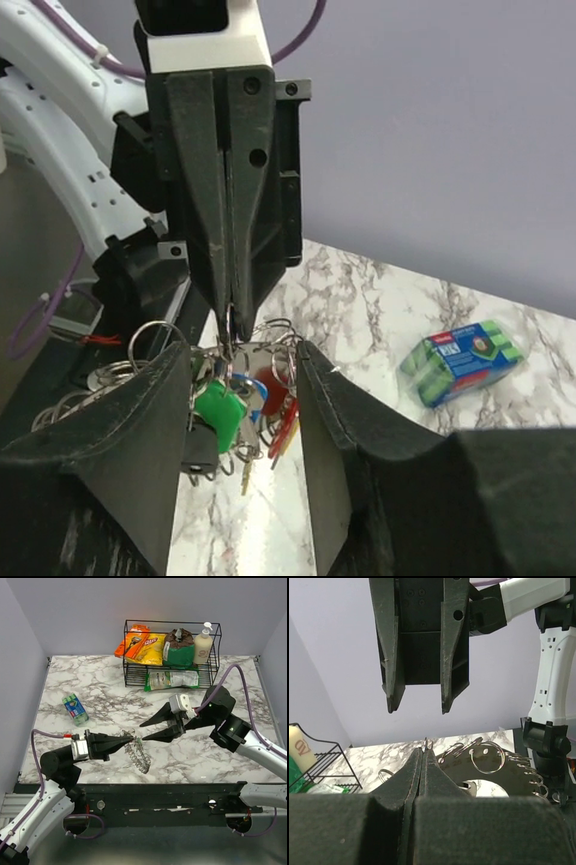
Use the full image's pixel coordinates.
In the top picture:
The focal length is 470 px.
(1) How much is the distance from the keys at pixel 218,404 to the surface at 452,402?
Solution: About 19.6 inches.
(2) depth from camera for the surface at 452,402
Solution: About 24.2 inches from the camera.
(3) The surface at 501,128 to the surface at 478,408, how far?
Solution: The distance is about 14.5 inches.
(4) Could you check if the keys at pixel 218,404 is closer to the camera than 4 inches? (yes/no)
Solution: No
